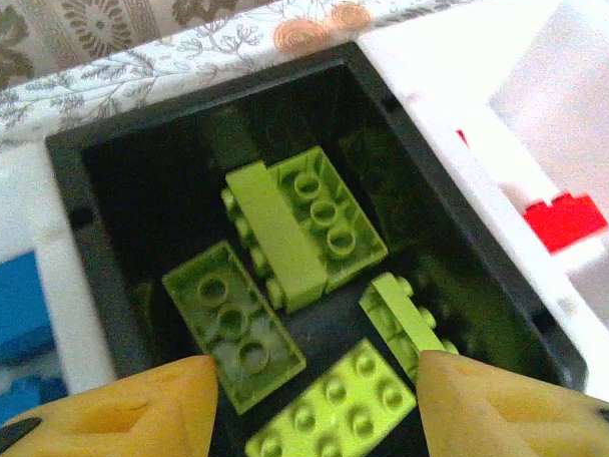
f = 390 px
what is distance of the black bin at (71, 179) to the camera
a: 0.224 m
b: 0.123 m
b
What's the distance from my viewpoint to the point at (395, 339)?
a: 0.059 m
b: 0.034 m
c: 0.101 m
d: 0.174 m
d
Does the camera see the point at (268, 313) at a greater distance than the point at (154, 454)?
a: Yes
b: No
a
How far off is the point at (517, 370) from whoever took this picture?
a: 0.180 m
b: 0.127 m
b
